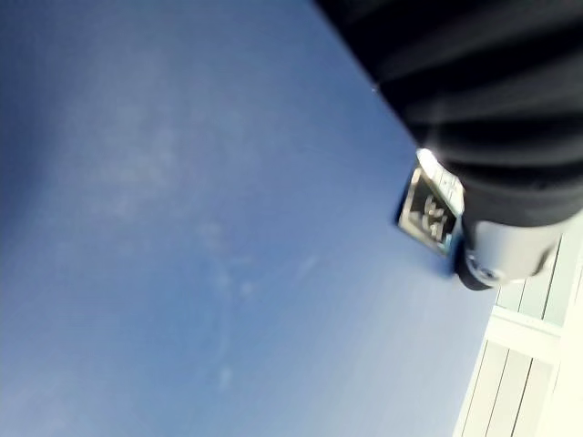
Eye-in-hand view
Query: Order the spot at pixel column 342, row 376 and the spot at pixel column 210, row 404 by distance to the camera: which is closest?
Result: The spot at pixel column 210, row 404.
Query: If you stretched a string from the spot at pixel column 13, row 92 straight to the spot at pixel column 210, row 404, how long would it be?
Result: 118 mm.
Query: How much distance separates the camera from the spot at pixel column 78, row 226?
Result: 74 mm.
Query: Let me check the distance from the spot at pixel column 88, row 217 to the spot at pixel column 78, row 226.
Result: 3 mm.
